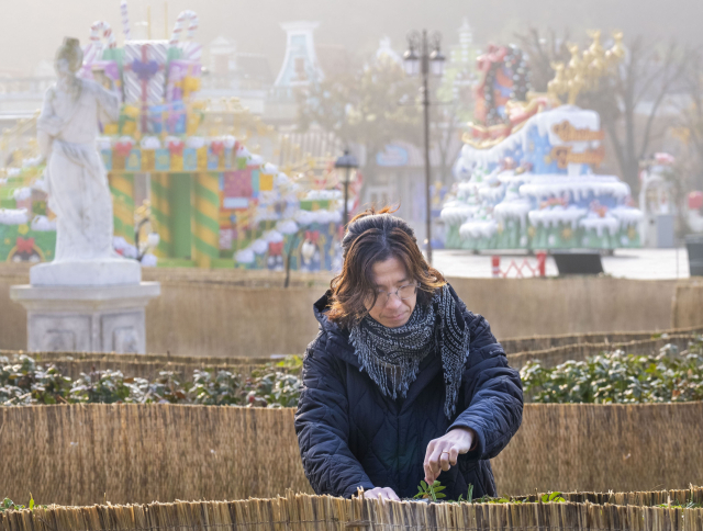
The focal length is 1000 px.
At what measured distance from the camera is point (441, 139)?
58.3 meters

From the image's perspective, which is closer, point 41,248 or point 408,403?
point 408,403

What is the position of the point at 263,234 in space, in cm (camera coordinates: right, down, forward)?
(-234, -83, 2636)

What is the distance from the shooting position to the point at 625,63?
6175cm

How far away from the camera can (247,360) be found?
23.0 feet

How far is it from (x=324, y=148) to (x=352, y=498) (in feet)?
183

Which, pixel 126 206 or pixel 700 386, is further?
pixel 126 206

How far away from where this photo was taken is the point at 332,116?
55562 millimetres

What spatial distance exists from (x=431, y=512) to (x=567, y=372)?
4115 mm

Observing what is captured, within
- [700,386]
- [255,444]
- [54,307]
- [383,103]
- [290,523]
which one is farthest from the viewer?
[383,103]

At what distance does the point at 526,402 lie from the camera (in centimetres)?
563

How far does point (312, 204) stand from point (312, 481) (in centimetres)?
2518

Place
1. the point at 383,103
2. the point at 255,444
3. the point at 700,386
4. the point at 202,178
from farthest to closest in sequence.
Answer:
the point at 383,103 > the point at 202,178 > the point at 700,386 > the point at 255,444

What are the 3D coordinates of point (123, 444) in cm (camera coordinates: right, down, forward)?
(-108, 85, 470)

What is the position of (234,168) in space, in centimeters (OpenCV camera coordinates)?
(-297, -247, 2531)

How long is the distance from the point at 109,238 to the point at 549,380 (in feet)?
17.6

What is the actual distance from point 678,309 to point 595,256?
16.9 feet

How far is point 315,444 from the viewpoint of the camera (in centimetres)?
238

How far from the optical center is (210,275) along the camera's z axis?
55.8 feet

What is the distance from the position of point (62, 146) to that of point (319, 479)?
25.4 feet

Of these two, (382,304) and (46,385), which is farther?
(46,385)

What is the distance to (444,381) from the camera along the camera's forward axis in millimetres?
2422

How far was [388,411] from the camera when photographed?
244 cm
